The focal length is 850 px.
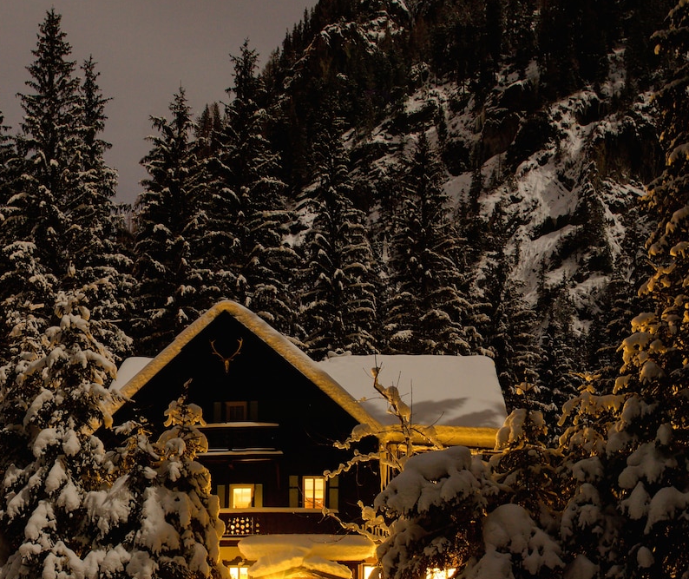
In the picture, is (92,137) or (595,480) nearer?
(595,480)

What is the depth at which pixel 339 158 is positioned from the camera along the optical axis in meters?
49.4

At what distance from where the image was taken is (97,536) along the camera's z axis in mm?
15881

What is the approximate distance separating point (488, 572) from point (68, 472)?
325 inches

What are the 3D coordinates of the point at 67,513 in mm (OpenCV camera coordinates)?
(-5255, 4243, 15983)

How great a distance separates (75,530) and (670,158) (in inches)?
544

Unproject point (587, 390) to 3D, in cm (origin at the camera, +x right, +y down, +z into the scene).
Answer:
(457, 190, 1614)

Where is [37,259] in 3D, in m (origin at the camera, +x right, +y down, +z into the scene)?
(-13.27, -1.31, 36.60)

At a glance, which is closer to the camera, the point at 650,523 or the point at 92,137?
the point at 650,523

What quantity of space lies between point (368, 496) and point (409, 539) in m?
15.1

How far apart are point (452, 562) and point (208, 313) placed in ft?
56.6

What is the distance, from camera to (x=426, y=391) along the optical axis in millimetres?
31367

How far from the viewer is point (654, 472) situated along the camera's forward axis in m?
12.8

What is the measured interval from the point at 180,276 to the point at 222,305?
10.8 m

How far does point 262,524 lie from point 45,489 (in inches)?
513

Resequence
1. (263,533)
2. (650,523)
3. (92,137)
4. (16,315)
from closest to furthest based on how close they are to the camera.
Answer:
(650,523) < (263,533) < (16,315) < (92,137)

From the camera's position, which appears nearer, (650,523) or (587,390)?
(650,523)

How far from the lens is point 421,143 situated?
5536cm

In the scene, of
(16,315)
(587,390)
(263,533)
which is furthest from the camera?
(16,315)

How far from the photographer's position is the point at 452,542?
14.0 meters

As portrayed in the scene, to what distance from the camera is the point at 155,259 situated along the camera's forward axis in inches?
1602

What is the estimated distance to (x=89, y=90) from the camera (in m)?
45.1

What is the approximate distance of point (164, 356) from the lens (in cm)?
2923
